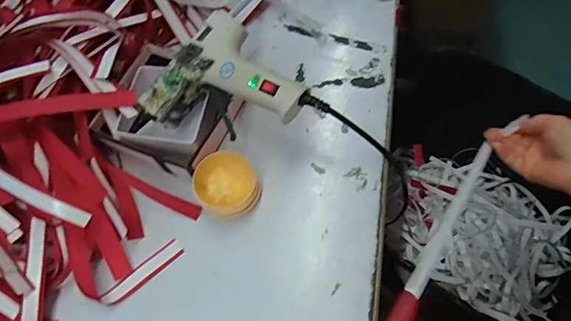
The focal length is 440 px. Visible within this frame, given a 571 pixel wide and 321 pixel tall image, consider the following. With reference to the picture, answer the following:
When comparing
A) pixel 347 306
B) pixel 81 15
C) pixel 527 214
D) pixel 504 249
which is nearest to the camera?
pixel 347 306

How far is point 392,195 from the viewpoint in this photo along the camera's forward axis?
813mm

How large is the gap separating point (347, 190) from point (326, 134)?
0.059m

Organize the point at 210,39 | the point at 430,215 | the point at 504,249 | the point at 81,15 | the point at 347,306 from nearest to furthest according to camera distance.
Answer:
the point at 347,306, the point at 210,39, the point at 81,15, the point at 504,249, the point at 430,215

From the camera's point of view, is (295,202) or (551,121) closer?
(295,202)

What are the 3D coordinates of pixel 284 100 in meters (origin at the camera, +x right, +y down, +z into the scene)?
(0.000, -0.048, 0.356)

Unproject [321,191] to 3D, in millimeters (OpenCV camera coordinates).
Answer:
(31, 27, 380)

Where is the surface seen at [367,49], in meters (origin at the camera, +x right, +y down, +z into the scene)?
(0.082, -0.110, 0.436)

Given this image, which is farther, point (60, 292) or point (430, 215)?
point (430, 215)

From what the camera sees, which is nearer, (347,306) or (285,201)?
(347,306)

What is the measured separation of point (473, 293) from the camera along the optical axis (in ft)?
2.213

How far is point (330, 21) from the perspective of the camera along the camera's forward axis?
45.4 centimetres

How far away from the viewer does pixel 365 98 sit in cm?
41.6

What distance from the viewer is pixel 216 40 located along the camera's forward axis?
378 mm

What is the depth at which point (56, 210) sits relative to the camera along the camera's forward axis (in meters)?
0.348

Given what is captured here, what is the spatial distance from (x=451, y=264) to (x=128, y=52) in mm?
585

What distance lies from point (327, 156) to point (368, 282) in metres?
0.117

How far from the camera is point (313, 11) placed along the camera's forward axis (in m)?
0.465

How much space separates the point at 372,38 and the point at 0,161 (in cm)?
35.4

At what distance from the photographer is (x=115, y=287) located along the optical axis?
14.25 inches

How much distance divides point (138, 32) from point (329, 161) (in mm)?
228

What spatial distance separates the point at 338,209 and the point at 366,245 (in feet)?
0.127

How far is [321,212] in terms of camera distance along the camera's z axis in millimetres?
373
